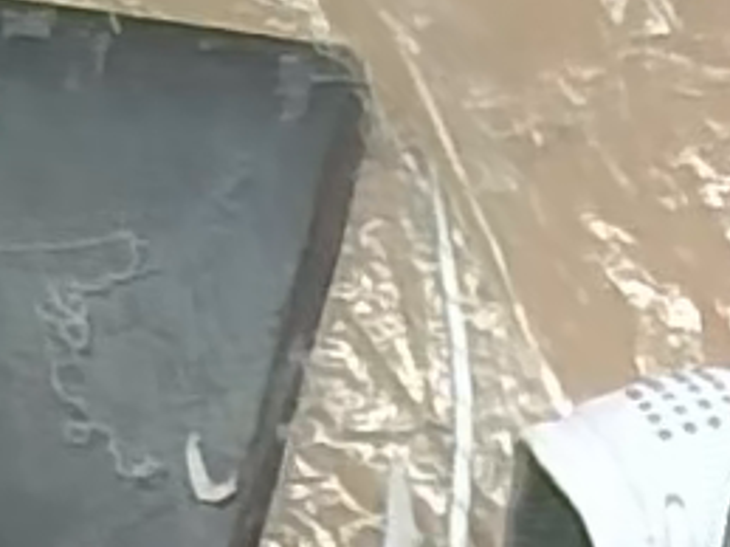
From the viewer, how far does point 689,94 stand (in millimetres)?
422

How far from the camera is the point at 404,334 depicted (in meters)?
0.40

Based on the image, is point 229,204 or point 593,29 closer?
point 229,204

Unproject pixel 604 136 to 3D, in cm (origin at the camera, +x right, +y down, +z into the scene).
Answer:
(5.8, -3.3, 41.6)

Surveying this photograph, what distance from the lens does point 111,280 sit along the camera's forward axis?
378 mm

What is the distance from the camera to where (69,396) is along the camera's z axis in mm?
365

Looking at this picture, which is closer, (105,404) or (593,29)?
(105,404)

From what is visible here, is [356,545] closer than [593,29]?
Yes

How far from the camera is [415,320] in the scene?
0.40 meters

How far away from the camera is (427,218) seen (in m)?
0.41

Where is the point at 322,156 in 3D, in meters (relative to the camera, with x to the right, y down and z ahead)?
(-0.010, -0.027, 0.395)

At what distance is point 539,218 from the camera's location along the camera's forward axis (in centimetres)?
40.3

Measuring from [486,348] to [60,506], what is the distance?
10.4cm

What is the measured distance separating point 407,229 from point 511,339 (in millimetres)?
38

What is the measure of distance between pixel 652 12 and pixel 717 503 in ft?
0.52

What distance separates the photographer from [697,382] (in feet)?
1.09

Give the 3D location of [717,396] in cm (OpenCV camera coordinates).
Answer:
(6.7, 2.3, 32.9)

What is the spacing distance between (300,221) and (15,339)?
2.71 inches

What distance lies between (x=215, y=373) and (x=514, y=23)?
0.12 meters

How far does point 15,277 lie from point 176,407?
4.7cm

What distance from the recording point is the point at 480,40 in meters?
0.42
